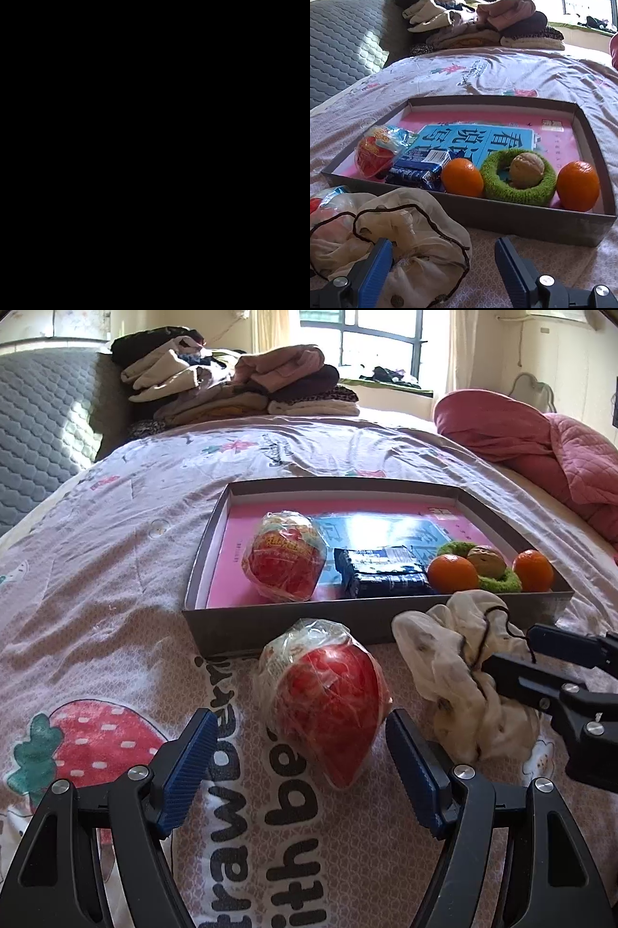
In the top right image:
Determine whether the surface at [346, 78] is located at a distance greater than 30 centimetres from the camera.
Answer:
Yes.
Figure out the depth difference between the surface at [477, 79] and the closer surface at [464, 290]
No need to be exact. Say it as you would aloud.
Answer:
Thirty-eight centimetres.
I'd like to know how much farther the surface at [356, 32] is than the surface at [600, 139] from where the camera is. No need to be exact. Say it as you would aloud.
Answer:
Sixty centimetres.
From the camera's point of view, which is nearer: the surface at [548, 63] or the surface at [361, 121]?
Answer:
The surface at [361, 121].
